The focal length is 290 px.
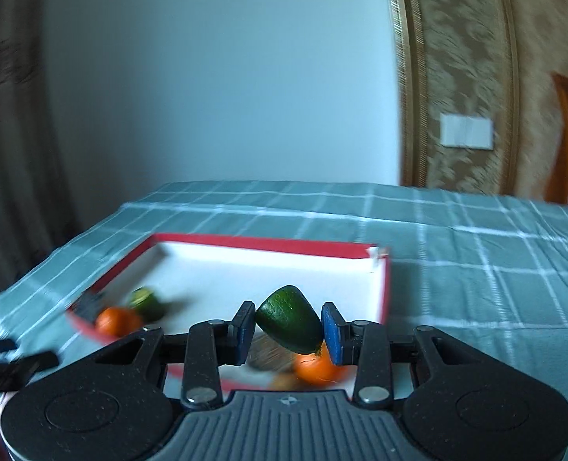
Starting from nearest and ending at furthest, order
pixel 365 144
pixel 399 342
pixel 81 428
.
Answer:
pixel 81 428, pixel 399 342, pixel 365 144

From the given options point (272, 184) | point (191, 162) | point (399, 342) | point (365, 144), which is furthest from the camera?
point (191, 162)

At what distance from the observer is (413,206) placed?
0.49 meters

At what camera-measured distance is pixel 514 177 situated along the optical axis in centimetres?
76.9

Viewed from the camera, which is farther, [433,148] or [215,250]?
[433,148]

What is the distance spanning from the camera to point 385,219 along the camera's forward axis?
17.81 inches

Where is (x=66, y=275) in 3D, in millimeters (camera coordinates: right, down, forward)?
(-363, 72, 389)

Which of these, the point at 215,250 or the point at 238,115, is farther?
the point at 238,115

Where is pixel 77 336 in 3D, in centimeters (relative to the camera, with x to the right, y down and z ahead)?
(-24.5, 12.3, 26.9)

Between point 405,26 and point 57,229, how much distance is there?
138.6 centimetres

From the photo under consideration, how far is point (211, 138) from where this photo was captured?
2.798 feet

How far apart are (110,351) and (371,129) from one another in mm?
853

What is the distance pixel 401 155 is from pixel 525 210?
1.263 feet

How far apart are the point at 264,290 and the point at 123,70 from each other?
0.91 m

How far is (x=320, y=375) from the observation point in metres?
0.19

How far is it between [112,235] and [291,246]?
388mm

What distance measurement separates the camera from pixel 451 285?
291mm

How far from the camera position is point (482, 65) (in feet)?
1.97

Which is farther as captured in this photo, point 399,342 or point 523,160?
point 523,160

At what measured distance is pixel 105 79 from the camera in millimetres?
777

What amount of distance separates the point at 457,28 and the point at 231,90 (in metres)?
0.69

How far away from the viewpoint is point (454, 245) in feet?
1.19

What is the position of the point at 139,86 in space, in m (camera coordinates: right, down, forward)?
(-0.468, -0.469, 0.791)
